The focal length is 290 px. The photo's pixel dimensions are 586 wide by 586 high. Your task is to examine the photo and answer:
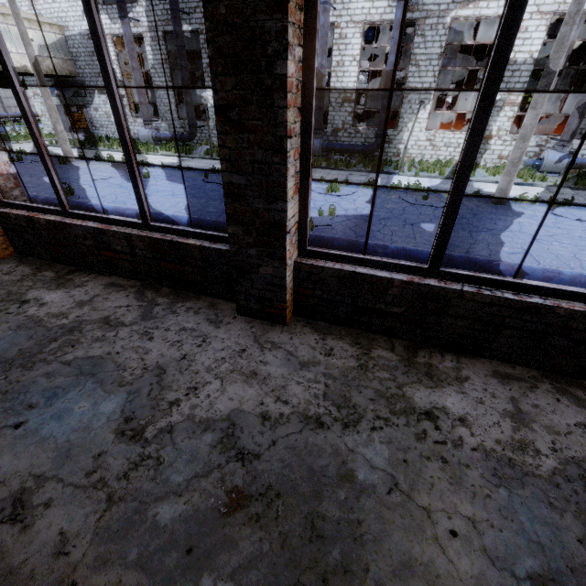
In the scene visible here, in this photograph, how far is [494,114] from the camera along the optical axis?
652 inches

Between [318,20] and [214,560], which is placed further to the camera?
[318,20]

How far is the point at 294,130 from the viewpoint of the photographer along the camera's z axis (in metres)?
2.29

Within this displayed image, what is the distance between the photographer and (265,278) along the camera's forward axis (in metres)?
2.94

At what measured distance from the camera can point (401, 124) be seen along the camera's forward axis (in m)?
18.2

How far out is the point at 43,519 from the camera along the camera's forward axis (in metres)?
1.70

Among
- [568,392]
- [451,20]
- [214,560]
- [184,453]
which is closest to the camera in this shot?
[214,560]

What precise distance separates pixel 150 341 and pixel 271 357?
1.25 m

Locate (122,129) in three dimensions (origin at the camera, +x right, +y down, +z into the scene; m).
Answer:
(-1.72, -1.65, 2.95)

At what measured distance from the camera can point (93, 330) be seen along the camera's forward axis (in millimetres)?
3074

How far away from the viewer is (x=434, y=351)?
2910 mm

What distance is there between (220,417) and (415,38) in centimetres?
2147

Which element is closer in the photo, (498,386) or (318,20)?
(318,20)

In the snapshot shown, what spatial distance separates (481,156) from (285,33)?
813 inches

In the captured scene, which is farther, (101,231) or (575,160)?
(575,160)

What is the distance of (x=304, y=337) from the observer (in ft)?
9.99

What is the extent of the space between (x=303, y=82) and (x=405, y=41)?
38033 mm

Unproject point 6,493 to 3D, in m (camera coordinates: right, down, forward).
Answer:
(-1.77, 1.24, 1.81)

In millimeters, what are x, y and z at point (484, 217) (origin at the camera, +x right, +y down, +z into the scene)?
(6552, -2580, 10008)

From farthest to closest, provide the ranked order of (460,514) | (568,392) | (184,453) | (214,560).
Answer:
(568,392), (184,453), (460,514), (214,560)

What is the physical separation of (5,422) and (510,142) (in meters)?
23.0

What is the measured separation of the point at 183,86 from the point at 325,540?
25203 mm

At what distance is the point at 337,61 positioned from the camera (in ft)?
57.8
